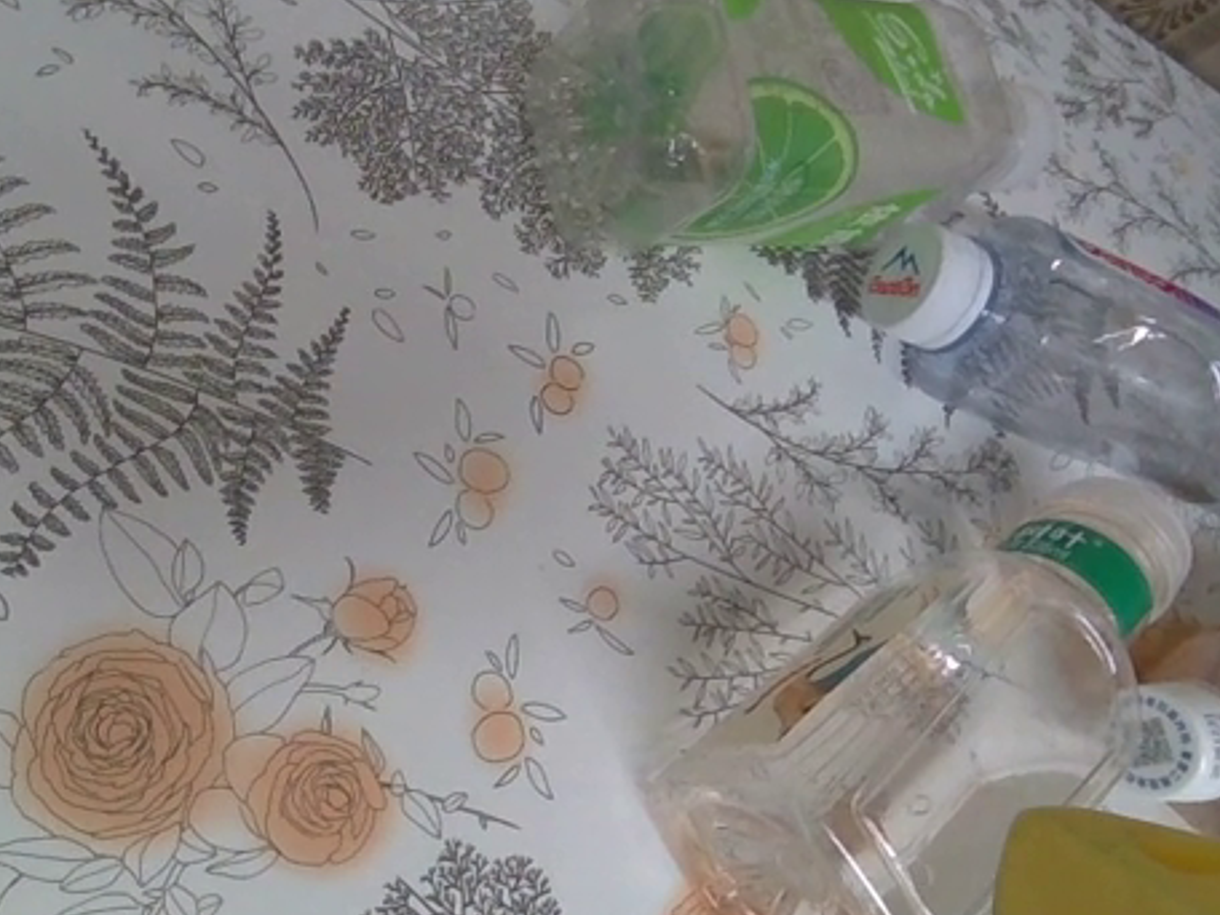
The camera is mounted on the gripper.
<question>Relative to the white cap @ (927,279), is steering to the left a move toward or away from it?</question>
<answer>Away from.</answer>
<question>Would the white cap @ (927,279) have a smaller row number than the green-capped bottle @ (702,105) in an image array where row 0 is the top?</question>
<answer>No.</answer>
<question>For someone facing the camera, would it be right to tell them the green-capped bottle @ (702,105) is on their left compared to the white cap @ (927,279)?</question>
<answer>No.</answer>
